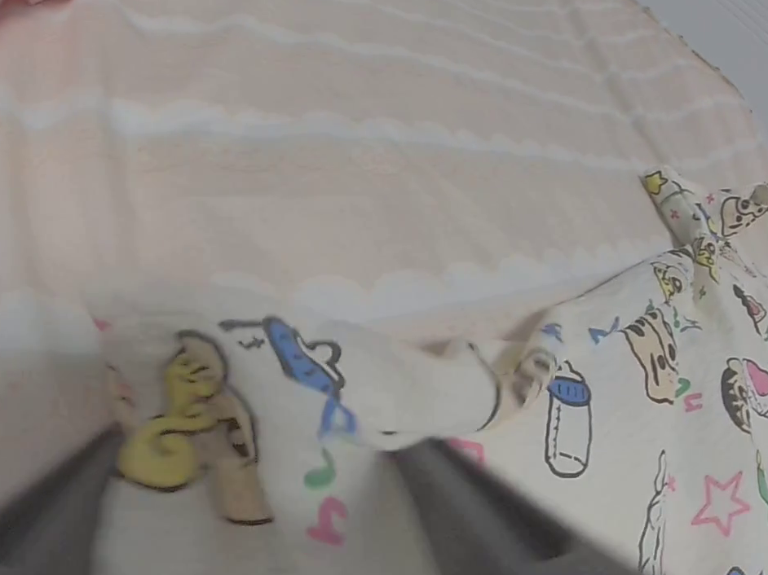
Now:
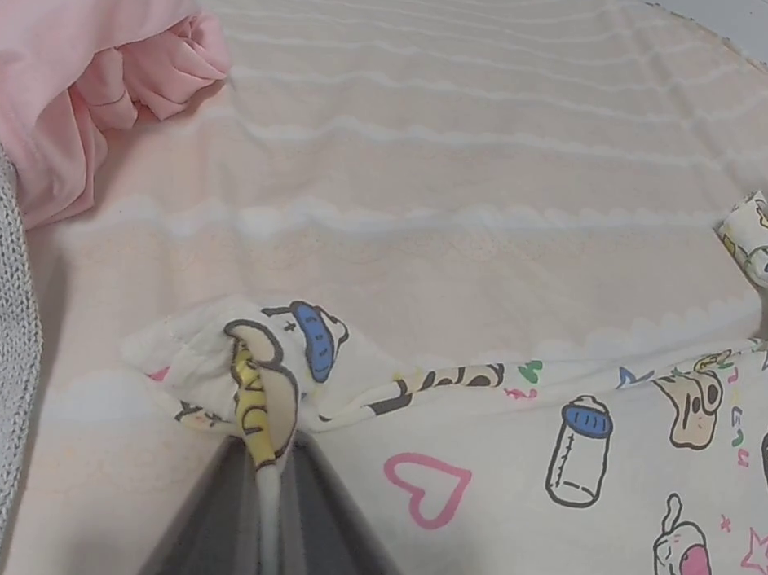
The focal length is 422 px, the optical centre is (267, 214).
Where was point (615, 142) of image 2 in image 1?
[528, 79]
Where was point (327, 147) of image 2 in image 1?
[219, 41]
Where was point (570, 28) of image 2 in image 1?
out of view
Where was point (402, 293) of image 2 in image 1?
[289, 198]
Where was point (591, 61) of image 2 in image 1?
[510, 4]
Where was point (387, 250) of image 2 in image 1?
[276, 151]
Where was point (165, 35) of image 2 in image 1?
out of view
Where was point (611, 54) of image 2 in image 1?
[531, 1]
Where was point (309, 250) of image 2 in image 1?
[184, 145]
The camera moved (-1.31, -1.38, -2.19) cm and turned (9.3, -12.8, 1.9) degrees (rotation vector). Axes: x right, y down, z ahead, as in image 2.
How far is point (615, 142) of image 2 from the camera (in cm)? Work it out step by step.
Same point in image 1: (528, 79)
Lens distortion: too large to triangulate
Depth by eye ~ 29.7 cm
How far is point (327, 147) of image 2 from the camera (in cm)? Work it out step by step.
Same point in image 1: (219, 41)
Lens distortion: too large to triangulate
Depth by eye ~ 22.6 cm
